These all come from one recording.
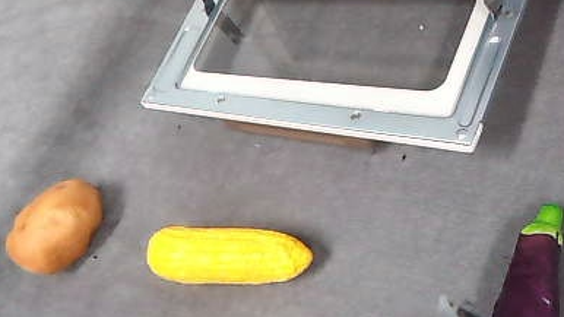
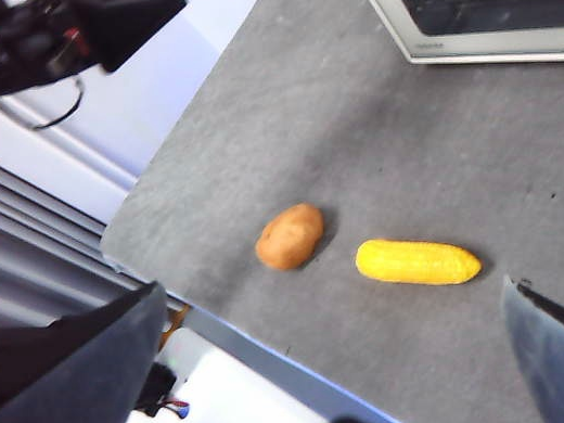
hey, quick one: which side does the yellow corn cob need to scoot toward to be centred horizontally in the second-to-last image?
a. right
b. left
a
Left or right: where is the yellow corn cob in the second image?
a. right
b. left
a
